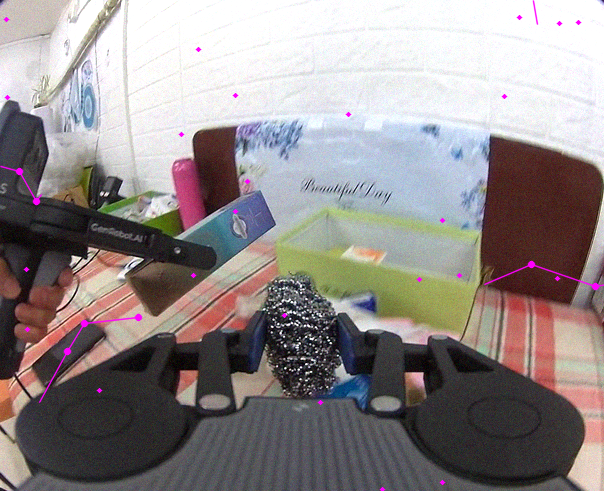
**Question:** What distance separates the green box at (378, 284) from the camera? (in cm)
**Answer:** 34.4 cm

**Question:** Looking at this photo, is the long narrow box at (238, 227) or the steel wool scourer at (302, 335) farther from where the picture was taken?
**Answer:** the long narrow box

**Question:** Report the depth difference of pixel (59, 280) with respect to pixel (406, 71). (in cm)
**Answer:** -24.1 cm

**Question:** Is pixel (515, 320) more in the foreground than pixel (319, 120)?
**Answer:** yes

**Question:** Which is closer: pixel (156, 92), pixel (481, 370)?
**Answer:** pixel (481, 370)

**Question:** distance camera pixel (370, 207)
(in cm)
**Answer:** 48.5 cm

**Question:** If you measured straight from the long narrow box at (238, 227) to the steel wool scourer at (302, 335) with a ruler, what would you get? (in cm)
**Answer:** 14.9 cm

